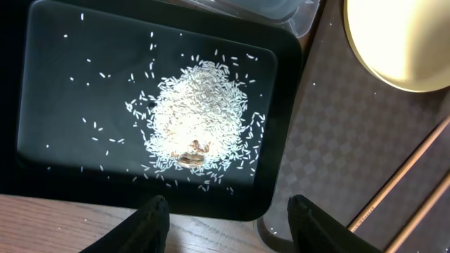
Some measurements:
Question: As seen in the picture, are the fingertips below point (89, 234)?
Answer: No.

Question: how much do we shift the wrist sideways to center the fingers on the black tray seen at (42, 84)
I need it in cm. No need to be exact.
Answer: Looks like 18 centimeters left.

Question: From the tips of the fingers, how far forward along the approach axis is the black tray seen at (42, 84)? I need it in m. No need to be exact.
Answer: It's 0.14 meters.

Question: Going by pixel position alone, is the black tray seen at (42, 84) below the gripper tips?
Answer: No.

